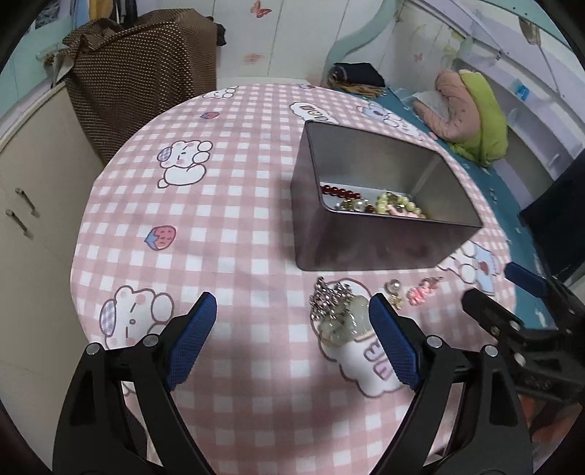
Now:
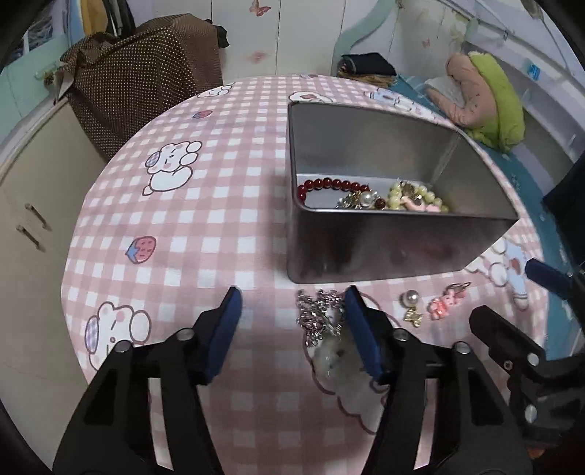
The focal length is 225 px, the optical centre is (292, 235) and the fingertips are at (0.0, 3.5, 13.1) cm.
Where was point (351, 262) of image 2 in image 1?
[348, 255]
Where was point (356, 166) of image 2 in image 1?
[352, 177]
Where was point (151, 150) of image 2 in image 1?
[161, 145]
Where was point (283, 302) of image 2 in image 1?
[293, 286]
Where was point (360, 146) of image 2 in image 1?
[357, 161]
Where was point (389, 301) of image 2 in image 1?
[376, 287]
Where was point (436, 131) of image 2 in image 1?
[421, 152]
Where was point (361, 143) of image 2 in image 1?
[358, 159]
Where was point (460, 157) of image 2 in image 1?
[438, 174]
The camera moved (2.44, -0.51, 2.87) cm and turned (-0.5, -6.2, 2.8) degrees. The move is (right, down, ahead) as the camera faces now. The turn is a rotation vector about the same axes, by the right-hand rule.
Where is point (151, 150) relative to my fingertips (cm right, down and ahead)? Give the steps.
Same point in image 1: (161, 145)
Lens distortion: too large to triangulate
Estimated depth ≈ 20.5 cm
Right of the camera ≈ -16.1 cm
Down from the camera ≈ -9.6 cm
Offset = (right, down, depth) - fingertips = (-16.1, -9.6, 20.5) - (0.0, 3.5, 13.1) = (-16.1, -13.1, 7.4) cm
Is that point where the fingertips would close? no
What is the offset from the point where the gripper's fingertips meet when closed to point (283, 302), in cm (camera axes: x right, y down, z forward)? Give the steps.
Same point in image 1: (293, 286)
Lens distortion: small
Corrected for the turn = (293, 286) rotated by (0.5, 6.2, -2.8) degrees = (320, 284)
Disparity in x = 320 - 283 = 37 px
Pixels from centre = 320 - 292 = 28 px
Depth = (focal length · move right - pixels from centre · move ahead) / disparity = (225 · 2.44 - 28 · 2.87) / 37 = (549 - 80.36) / 37 = 468.64 / 37 = 12.7 cm
Right of the camera = (x - centre x) · depth / focal length = (283 - 292) · 12.7 / 225 = -0.5 cm
Down from the camera = (y - centre y) · depth / focal length = (302 - 235) · 12.7 / 225 = 3.8 cm
Offset = (right, down, depth) - fingertips = (-0.5, 3.8, 12.7) - (0.0, 3.5, 13.1) = (-0.5, 0.3, -0.4) cm
Is that point where the fingertips would close? yes
